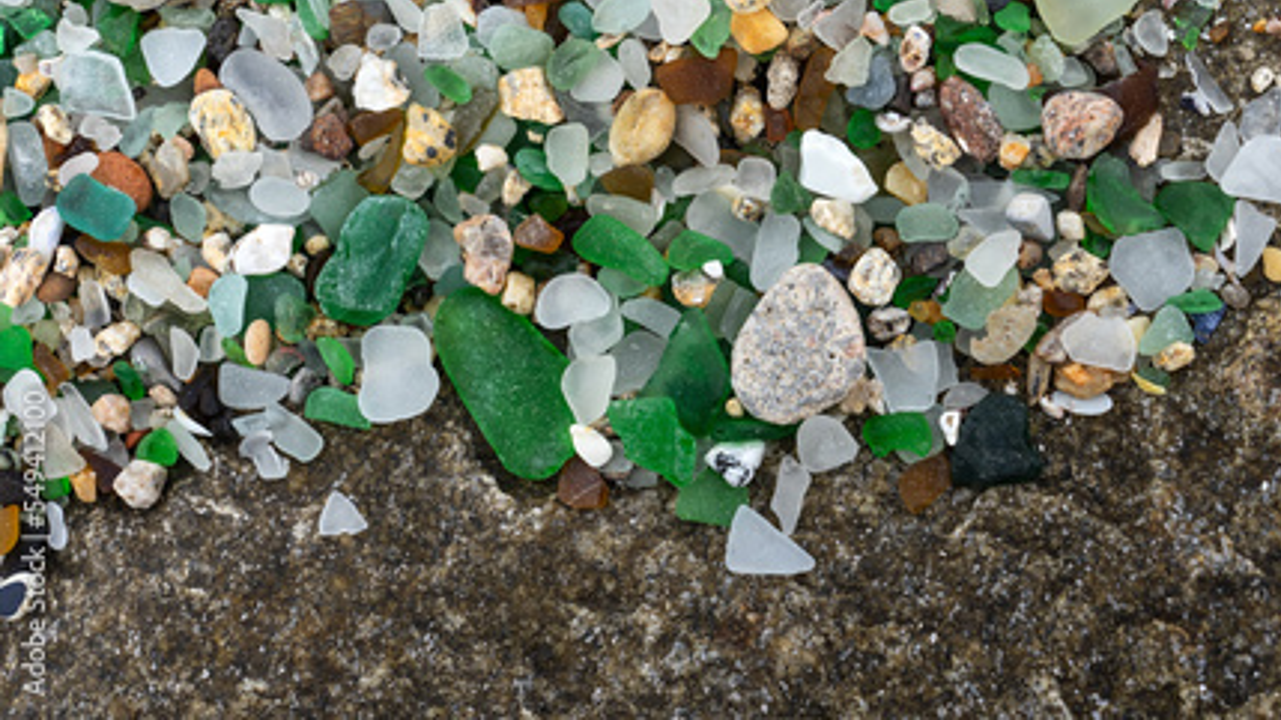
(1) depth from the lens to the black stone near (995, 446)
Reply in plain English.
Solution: The black stone near (995, 446) has a depth from the camera of 271 millimetres.
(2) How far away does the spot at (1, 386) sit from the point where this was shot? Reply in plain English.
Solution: The spot at (1, 386) appears at a camera distance of 293 millimetres.
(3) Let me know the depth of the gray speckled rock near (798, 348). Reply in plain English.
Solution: The image puts the gray speckled rock near (798, 348) at a depth of 270 millimetres.
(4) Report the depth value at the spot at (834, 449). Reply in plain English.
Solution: Relative to the camera, the spot at (834, 449) sits at a depth of 275 millimetres.
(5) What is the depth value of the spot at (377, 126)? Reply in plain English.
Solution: The image puts the spot at (377, 126) at a depth of 284 millimetres.
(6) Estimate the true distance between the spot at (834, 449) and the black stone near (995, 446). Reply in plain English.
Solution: Straight-line distance, the spot at (834, 449) to the black stone near (995, 446): 27 millimetres.
